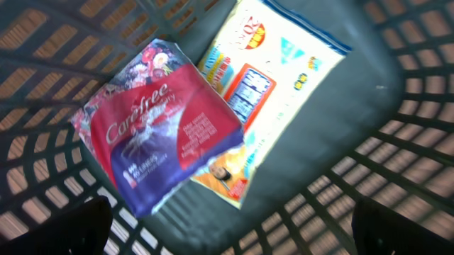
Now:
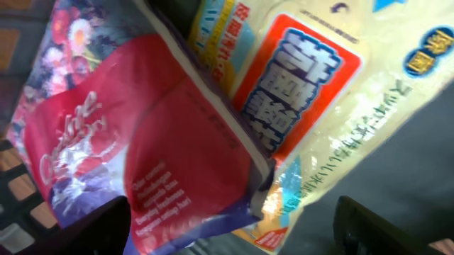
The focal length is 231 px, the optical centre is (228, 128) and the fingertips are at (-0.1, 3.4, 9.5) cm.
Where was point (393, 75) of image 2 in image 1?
[289, 89]
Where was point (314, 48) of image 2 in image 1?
[259, 77]
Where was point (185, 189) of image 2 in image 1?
[213, 125]
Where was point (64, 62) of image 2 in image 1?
[147, 71]
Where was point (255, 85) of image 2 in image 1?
[233, 92]
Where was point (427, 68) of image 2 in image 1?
[300, 87]
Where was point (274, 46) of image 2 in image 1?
[242, 75]
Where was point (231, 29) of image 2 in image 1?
[222, 67]
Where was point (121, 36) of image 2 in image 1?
[182, 62]
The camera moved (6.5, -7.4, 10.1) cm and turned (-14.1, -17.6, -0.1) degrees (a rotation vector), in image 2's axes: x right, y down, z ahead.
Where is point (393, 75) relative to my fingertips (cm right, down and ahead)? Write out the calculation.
Match in image 1: (289, 89)
Lens distortion: small
Without the rotation = (289, 89) rotated by (14.1, 17.6, 0.1) degrees = (385, 15)
Parallax in y = 15 - 75 = -60 px
Pixels from centre = 15 - 128 = -113 px
Depth = (focal length * move down - pixels from centre * move ahead) / parallax = (231 * (-7.4) - (-113) * 10.1) / (-60) = (-1709.4 - (-1141.3)) / (-60) = -568.1 / (-60) = 9.5 cm
Right of the camera = (x - centre x) * depth / focal length = (393 - 228) * 9.5 / 231 = 6.8 cm
Down from the camera = (y - centre y) * depth / focal length = (75 - 128) * 9.5 / 231 = -2.2 cm
From the fingertips = (right, down, depth) - fingertips = (6.8, -2.2, 9.5) - (-0.1, 3.4, 9.5) = (6.9, -5.6, 0.0) cm
Would the fingertips close on that exact spot? no
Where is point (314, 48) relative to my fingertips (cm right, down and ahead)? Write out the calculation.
Match in image 1: (259, 77)
Lens distortion: small
Without the rotation = (259, 77) rotated by (14.1, 17.6, 0.1) degrees = (345, 3)
Parallax in y = 3 - 48 = -45 px
Pixels from centre = 3 - 128 = -125 px
Depth = (focal length * move down - pixels from centre * move ahead) / parallax = (231 * (-7.4) - (-125) * 10.1) / (-45) = (-1709.4 - (-1262.5)) / (-45) = -446.9 / (-45) = 9.9 cm
Right of the camera = (x - centre x) * depth / focal length = (314 - 228) * 9.9 / 231 = 3.7 cm
Down from the camera = (y - centre y) * depth / focal length = (48 - 128) * 9.9 / 231 = -3.4 cm
From the fingertips = (right, down, depth) - fingertips = (3.7, -3.4, 9.9) - (-0.1, 3.4, 9.5) = (3.8, -6.8, 0.4) cm
Would the fingertips close on that exact spot? no
